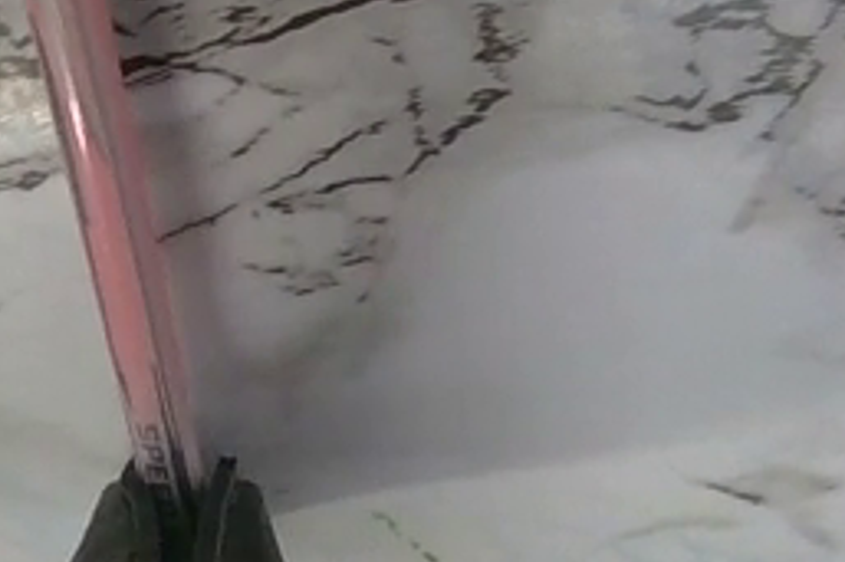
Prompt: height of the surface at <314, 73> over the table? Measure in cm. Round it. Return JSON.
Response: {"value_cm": 0}

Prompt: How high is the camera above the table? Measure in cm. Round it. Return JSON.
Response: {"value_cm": 11}

